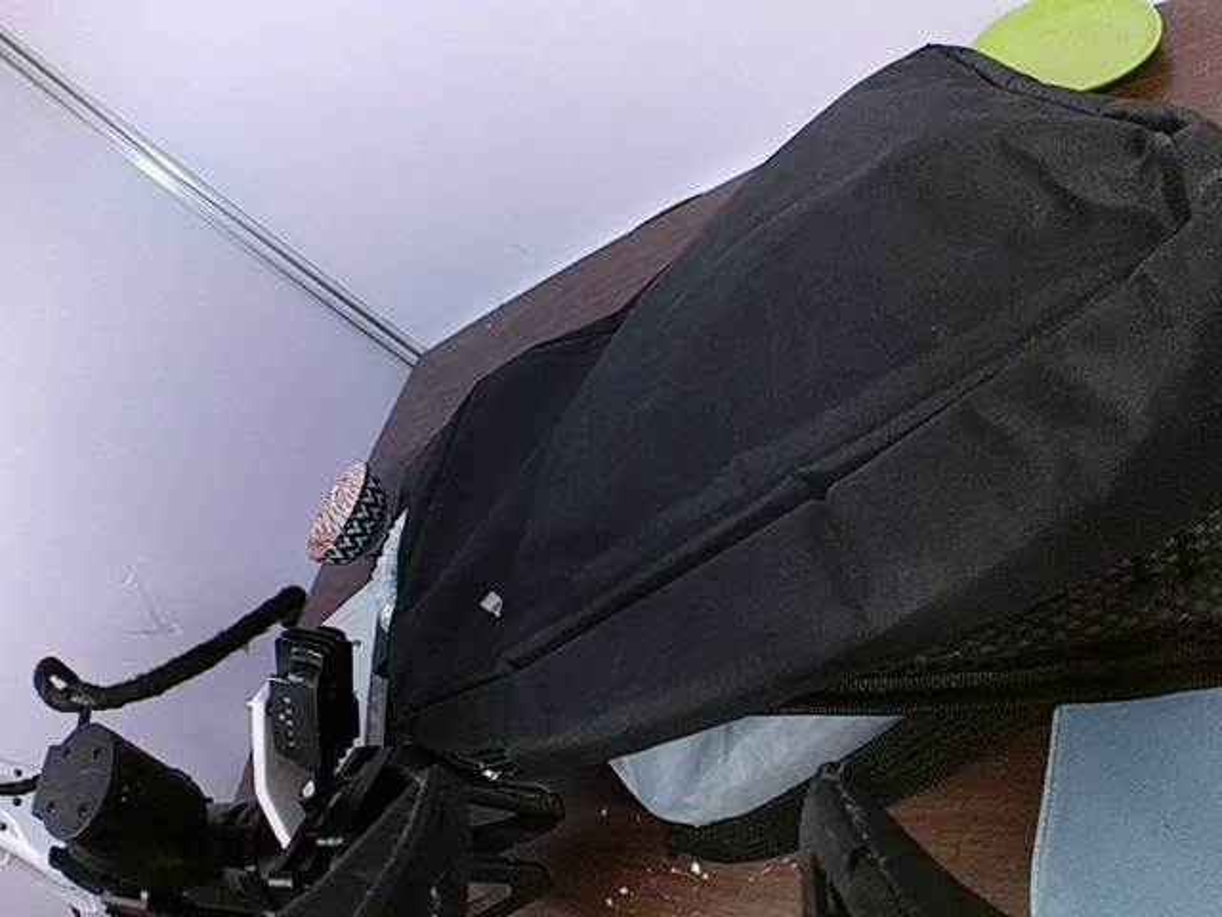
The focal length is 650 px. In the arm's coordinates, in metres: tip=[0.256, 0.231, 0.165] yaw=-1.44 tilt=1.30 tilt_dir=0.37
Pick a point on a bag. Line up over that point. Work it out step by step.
Bag: pixel (802, 402)
Where the gripper would land: (778, 834)
Offset right in the image ≈ 0.031 m
Offset up in the image ≈ 0.107 m
Image right, in the arm's axes = (cos(yaw), sin(yaw)) = (cos(-1.44), sin(-1.44)) = (0.130, -0.991)
Image up, in the arm's axes = (-sin(yaw), cos(yaw)) = (0.991, 0.130)
Move = offset right · image right + offset up · image up = 0.031 · (0.130, -0.991) + 0.107 · (0.991, 0.130) = (0.110, -0.017) m
Goal = tip + move = (0.256, 0.231) + (0.110, -0.017) = (0.366, 0.214) m
Distance to move = √(0.110² + (-0.017)²) = 0.111 m
Lined up before the move (within 0.02 m)? 0.111 ≥ 0.02, so no
